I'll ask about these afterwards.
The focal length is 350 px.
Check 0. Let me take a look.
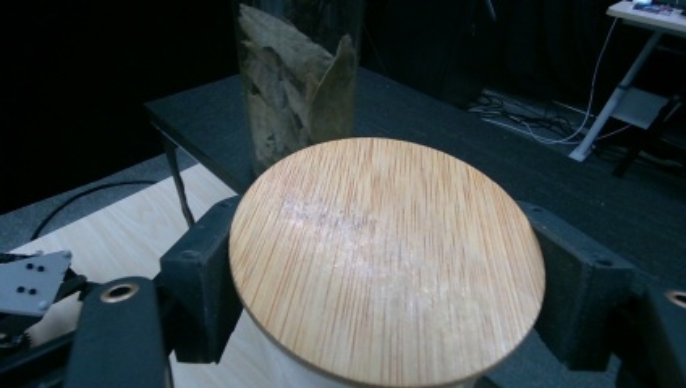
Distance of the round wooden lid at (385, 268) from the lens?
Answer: ~70 millimetres
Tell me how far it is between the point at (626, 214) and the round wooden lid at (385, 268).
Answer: ~231 millimetres
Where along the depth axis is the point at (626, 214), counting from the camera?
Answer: ~223 millimetres
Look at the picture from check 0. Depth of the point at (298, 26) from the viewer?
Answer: ~159 millimetres
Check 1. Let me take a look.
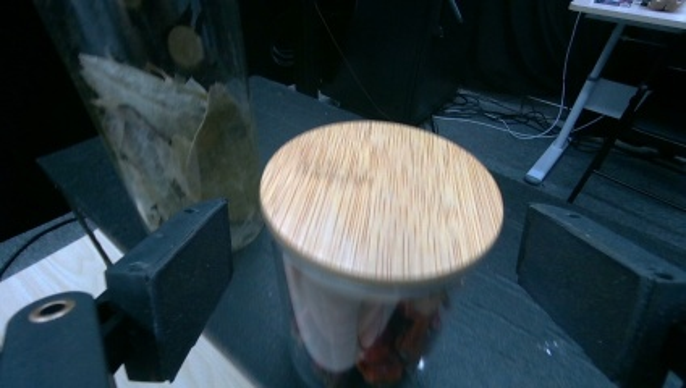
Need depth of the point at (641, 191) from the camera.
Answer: ~1524 millimetres
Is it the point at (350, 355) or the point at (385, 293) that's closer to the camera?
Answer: the point at (385, 293)
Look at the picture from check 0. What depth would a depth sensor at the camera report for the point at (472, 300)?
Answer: ~66 millimetres
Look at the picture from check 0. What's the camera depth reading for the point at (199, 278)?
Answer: ~66 millimetres
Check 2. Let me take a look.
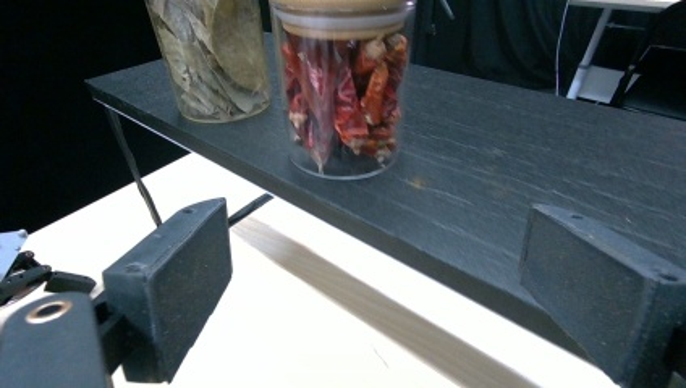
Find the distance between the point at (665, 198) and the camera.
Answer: ~166 millimetres
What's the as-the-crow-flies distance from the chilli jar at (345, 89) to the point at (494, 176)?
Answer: ~89 millimetres
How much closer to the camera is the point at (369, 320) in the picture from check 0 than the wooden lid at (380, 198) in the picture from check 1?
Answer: 33 millimetres
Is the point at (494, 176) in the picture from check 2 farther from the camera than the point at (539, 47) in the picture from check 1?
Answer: no
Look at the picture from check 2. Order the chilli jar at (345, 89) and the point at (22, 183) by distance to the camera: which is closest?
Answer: the chilli jar at (345, 89)
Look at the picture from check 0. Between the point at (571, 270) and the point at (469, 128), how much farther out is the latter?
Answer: ~219 millimetres
